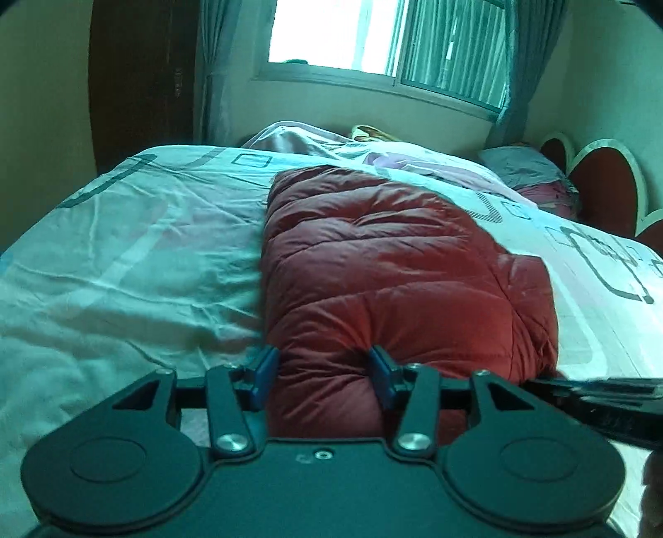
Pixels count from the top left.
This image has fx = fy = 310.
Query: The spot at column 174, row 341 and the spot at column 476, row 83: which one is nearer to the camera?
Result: The spot at column 174, row 341.
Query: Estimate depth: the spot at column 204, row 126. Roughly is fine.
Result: 1.4 metres.
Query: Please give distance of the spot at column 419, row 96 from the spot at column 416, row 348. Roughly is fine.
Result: 1.8 metres.
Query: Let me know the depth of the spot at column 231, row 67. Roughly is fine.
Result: 1.3 metres.
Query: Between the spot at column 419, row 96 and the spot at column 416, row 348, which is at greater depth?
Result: The spot at column 419, row 96.
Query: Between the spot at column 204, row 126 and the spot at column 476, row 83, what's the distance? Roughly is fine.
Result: 1.7 metres.
